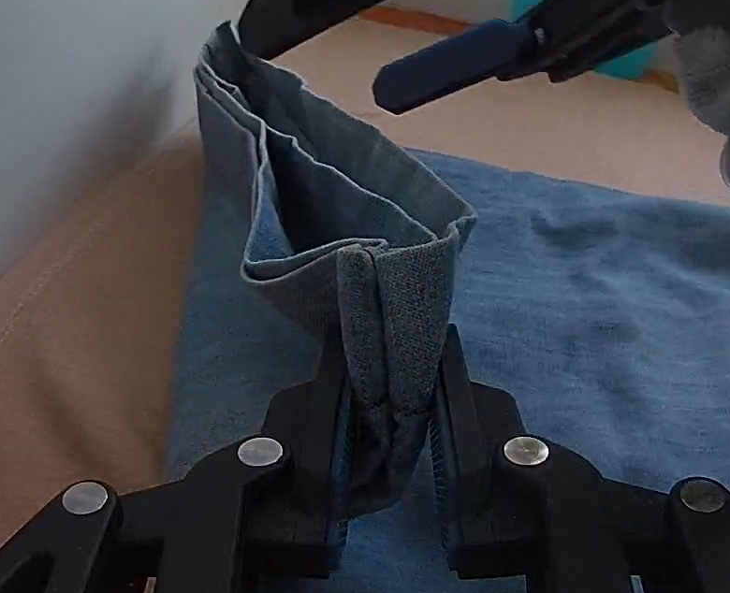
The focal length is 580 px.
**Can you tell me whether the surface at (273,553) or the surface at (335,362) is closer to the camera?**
The surface at (273,553).

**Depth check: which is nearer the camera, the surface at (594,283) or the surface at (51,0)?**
The surface at (51,0).

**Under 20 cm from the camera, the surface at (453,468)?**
Yes.

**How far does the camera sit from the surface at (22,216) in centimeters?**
18 cm.

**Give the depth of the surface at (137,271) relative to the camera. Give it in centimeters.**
20 cm.

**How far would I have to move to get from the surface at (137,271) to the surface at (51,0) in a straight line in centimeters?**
10 cm.

